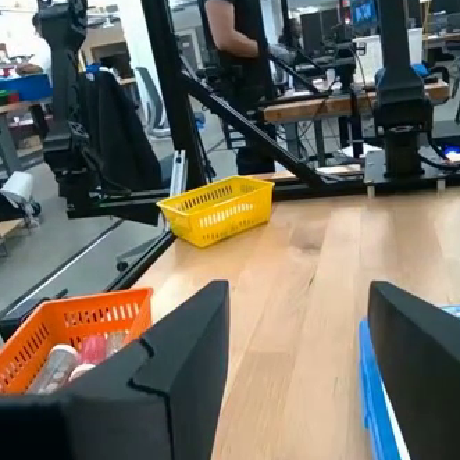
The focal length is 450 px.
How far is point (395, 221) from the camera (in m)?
0.621
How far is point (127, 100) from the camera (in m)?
2.103
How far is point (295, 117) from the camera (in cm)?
179.0
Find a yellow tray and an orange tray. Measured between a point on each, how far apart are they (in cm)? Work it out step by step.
Yellow tray: at (218, 207), depth ≈ 64.0 cm
Orange tray: at (70, 341), depth ≈ 43.1 cm
Gap in the image plane ≈ 18.4 cm
Depth gap = 64.0 - 43.1 = 20.9 cm
Total distance = √(gap in the image plane² + depth gap²) = √(18.4² + 20.9²) = 27.8 cm
